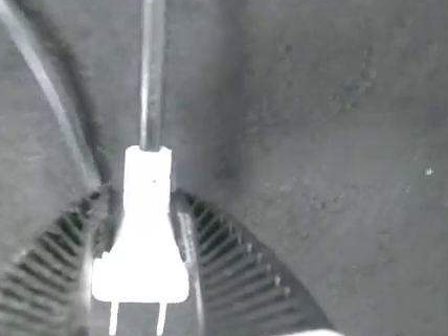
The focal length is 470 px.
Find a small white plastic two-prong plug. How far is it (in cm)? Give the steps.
Position in the image: (141, 270)
Edge pixels: (140, 150), (140, 303)
Size in pixels = 303 - 150 = 153 px
Actual size ≈ 3.6 cm
Distance from the camera = focal length * actual size / size in pixels = 470 * 3.6 / 153 = 11.1 cm
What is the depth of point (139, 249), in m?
0.11
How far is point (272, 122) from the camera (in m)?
0.14
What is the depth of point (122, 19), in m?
0.13
